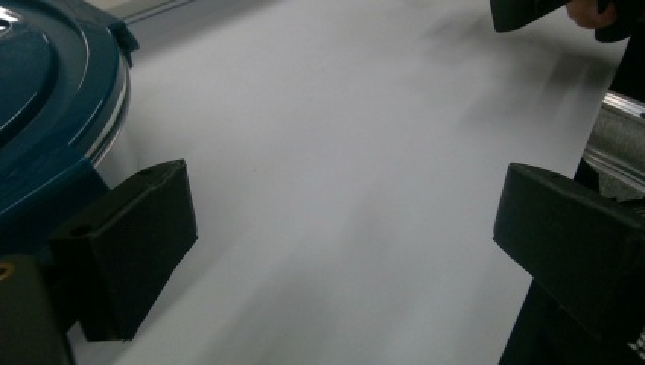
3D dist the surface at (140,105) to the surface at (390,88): 16 cm
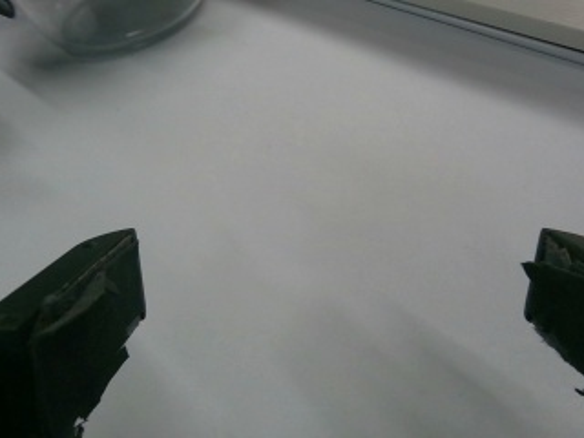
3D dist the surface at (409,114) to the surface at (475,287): 9 cm
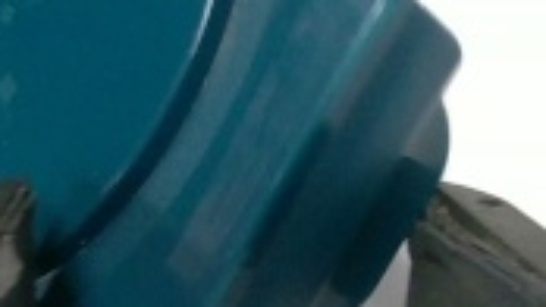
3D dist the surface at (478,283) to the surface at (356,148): 2 cm
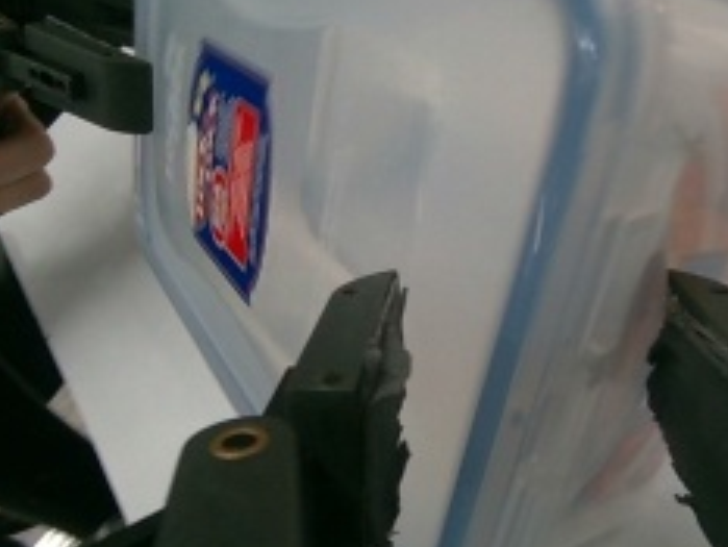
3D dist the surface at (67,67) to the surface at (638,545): 21 cm
